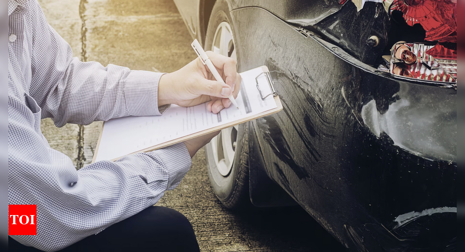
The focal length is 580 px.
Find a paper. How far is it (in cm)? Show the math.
Pixel: (181, 121)
Edge pixels: (99, 147), (269, 91)
Size in pixels = sqrt((269 - 99)**2 + (147 - 91)**2) = 179 px
True size ~ 29.5 cm
Depth = focal length * true size / size in pixels = 580 * 29.5 / 179 = 95.6 cm
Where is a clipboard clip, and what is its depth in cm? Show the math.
Pixel: (269, 83)
Edge pixels: (262, 72), (269, 95)
Size in pixels = sqrt((269 - 262)**2 + (95 - 72)**2) = 24 px
True size ~ 4.0 cm
Depth = focal length * true size / size in pixels = 580 * 4.0 / 24 = 96.7 cm
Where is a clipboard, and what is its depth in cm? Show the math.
Pixel: (215, 128)
Edge pixels: (92, 161), (277, 94)
Size in pixels = sqrt((277 - 92)**2 + (161 - 94)**2) = 197 px
True size ~ 31.2 cm
Depth = focal length * true size / size in pixels = 580 * 31.2 / 197 = 91.9 cm
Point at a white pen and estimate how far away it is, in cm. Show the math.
Pixel: (210, 67)
Edge pixels: (193, 41), (238, 108)
Size in pixels = sqrt((238 - 193)**2 + (108 - 41)**2) = 81 px
True size ~ 13.2 cm
Depth = focal length * true size / size in pixels = 580 * 13.2 / 81 = 94.5 cm
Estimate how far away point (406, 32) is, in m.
0.84
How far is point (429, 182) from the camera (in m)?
0.75
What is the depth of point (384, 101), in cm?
78.2
